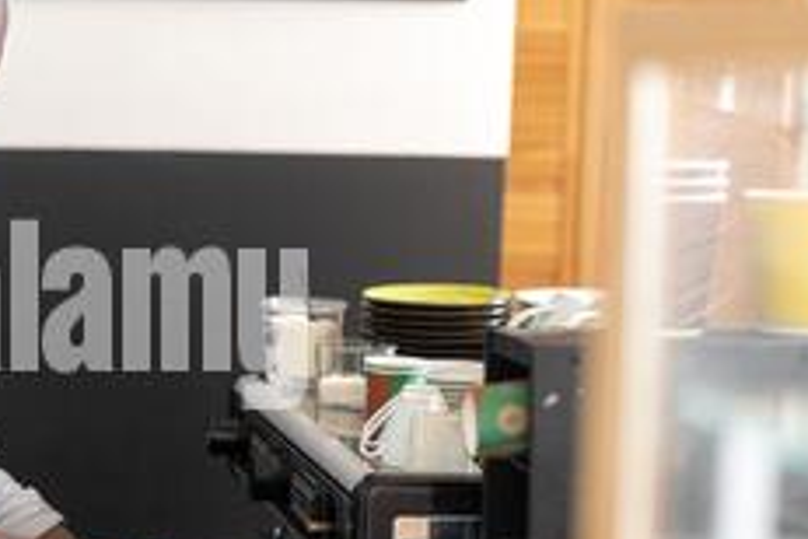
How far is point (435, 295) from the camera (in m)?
2.069
